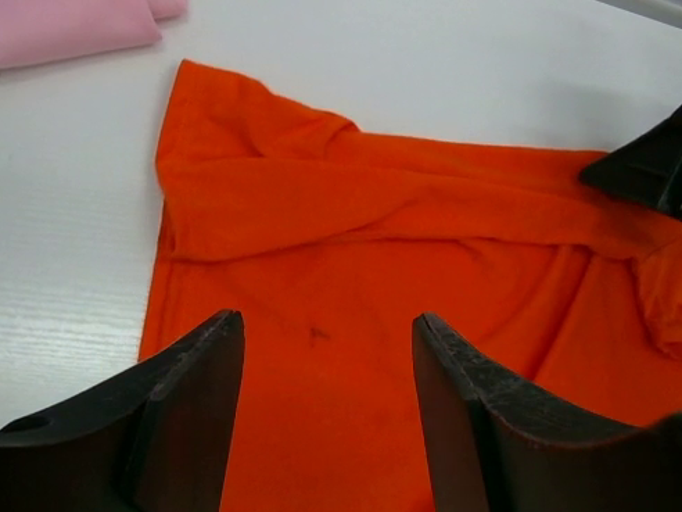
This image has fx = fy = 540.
How far into the scene is pixel (76, 321), counting from the camera (cm)? Number only.
31.1
Give me the range from the camera to pixel (158, 93). (in cm) Number only.
35.5
how about pixel (295, 86), is it farther than 25cm from the camera
yep
What distance separates pixel (110, 472) from the camera (cm)? Number only.
6.9
Quick one: depth of pixel (24, 167) (cm)? Number only.
32.0
